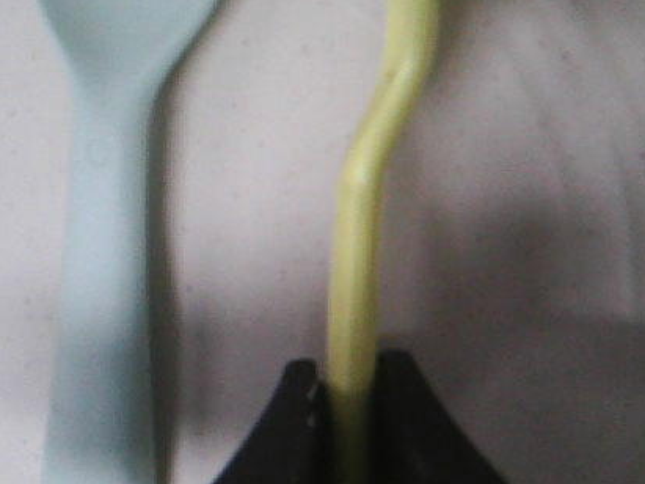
Operator: I want to know how far the spot at column 592, row 351 is from the camera. (Unit: millimetres)
Robot: 119 mm from the camera.
Operator: Estimate how far the spot at column 273, row 46 lies from the spot at column 540, row 40 in the physical scene. (Unit: millimetres)
Robot: 41 mm or so.
Operator: How far does the camera sit from the spot at column 256, row 88? (Unit: millimetres)
Robot: Depth: 123 mm.
